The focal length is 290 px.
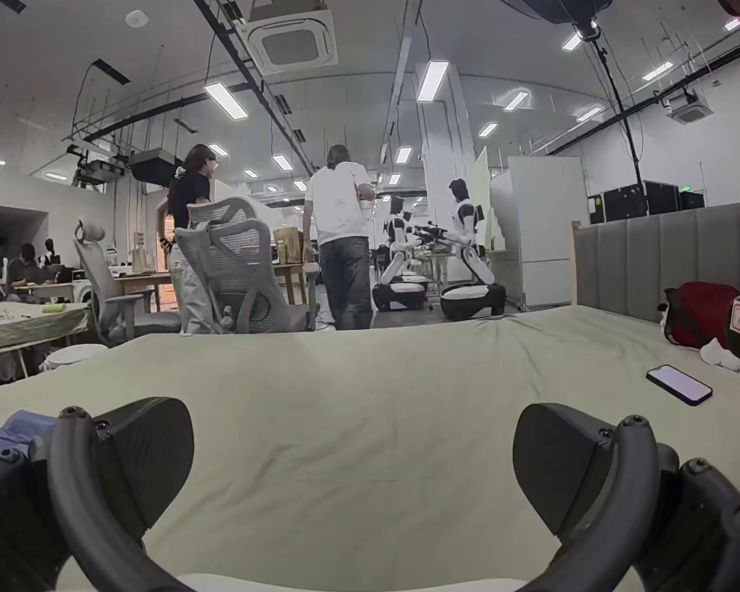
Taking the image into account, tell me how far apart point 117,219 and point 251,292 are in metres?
7.29

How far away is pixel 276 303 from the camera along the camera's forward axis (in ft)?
3.94

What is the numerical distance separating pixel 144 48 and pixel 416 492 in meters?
6.79

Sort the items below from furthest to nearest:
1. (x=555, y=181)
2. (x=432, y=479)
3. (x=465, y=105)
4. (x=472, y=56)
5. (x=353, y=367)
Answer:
(x=465, y=105) > (x=472, y=56) > (x=555, y=181) > (x=353, y=367) > (x=432, y=479)

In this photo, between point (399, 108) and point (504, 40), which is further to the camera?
point (399, 108)

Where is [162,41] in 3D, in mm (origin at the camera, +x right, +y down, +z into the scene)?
(-3686, -4450, 2896)

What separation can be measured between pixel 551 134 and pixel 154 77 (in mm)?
9867

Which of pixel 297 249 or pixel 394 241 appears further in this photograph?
pixel 394 241

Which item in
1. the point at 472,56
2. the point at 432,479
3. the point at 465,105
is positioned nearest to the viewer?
the point at 432,479

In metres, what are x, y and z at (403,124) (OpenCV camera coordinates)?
(0.874, -4.182, 6.313)

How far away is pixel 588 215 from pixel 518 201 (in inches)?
37.56

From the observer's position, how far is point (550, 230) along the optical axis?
2842 millimetres

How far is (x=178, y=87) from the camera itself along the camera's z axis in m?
4.05

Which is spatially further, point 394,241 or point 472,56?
point 472,56

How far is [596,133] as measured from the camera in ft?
16.72

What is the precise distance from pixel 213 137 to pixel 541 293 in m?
8.03

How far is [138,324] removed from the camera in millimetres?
1340

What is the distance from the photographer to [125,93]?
147.46 inches

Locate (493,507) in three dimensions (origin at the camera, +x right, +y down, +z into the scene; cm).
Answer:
(13.9, 23.9, 25.7)

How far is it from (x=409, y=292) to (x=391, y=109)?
15.095ft

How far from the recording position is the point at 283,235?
2005 mm

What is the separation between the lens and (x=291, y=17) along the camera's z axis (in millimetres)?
1925

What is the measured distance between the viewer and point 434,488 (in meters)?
0.30
